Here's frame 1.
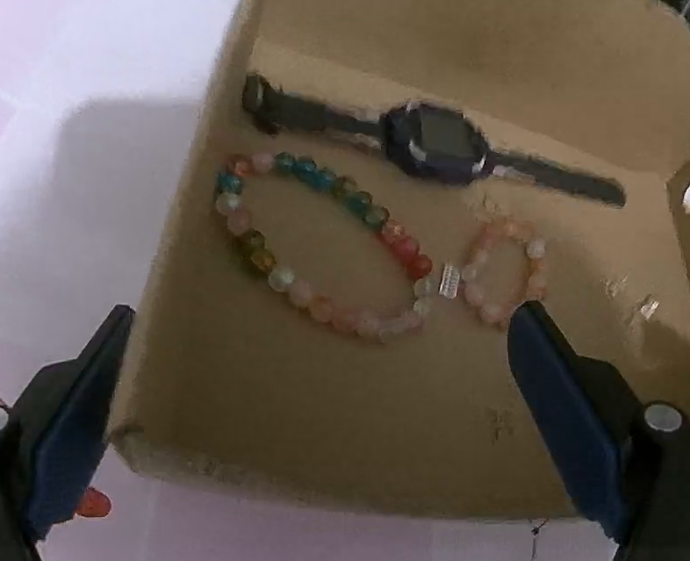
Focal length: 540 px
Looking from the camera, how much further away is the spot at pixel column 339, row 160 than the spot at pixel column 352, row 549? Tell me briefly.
Around 2.4in deeper.
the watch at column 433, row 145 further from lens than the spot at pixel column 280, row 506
yes
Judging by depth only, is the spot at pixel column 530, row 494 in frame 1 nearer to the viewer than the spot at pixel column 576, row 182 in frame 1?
yes
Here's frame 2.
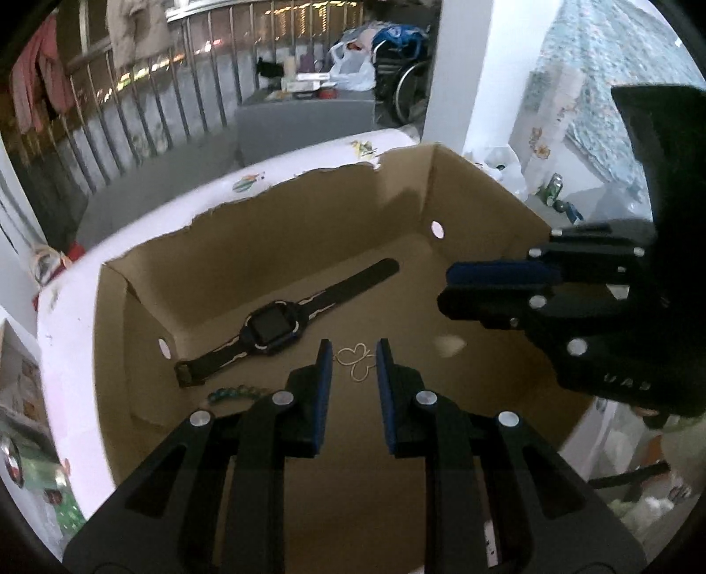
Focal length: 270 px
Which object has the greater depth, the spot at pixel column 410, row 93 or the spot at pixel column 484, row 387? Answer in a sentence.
The spot at pixel column 410, row 93 is the farther one.
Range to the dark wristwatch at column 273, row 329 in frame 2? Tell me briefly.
Roughly 8.5in.
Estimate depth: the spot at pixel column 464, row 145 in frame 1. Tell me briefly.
Depth: 9.4in.
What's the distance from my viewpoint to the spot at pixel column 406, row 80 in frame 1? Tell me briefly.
Roughly 10.2in.
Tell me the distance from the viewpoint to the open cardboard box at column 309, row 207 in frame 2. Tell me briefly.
About 8.1in.
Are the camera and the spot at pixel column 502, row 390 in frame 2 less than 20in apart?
yes
